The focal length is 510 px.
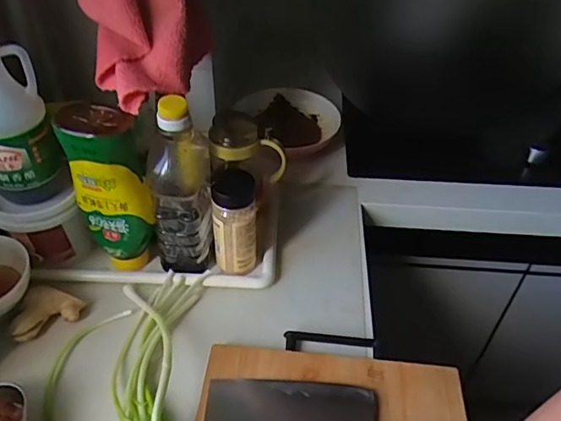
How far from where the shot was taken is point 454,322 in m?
1.209

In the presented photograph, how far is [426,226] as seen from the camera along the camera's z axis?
2.981ft

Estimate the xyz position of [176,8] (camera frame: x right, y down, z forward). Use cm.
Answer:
(-13.0, -25.2, 64.0)

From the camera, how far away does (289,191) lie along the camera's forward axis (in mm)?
856

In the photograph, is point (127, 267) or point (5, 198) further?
point (127, 267)

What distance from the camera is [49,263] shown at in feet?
2.310

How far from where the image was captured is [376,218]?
0.901 meters

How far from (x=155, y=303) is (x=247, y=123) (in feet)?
0.930

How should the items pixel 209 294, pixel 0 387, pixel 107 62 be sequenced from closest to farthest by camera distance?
pixel 0 387 < pixel 107 62 < pixel 209 294

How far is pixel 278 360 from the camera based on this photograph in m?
0.613

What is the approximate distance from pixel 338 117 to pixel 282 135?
144mm

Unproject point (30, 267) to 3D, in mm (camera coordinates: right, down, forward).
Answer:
(-336, 77, 691)

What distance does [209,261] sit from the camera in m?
0.741

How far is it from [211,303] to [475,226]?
19.37 inches

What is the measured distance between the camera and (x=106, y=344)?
64.8 centimetres

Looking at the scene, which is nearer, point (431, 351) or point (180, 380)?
point (180, 380)

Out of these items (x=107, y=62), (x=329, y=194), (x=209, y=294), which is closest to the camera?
(x=107, y=62)

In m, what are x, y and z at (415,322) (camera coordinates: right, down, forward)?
(0.319, 0.265, 1.216)

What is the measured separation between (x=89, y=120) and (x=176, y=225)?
16.8 centimetres

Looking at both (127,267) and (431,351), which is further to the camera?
(431,351)

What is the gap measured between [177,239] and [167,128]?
15.8cm

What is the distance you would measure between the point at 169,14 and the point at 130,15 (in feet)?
0.154

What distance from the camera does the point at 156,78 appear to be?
64.2 centimetres
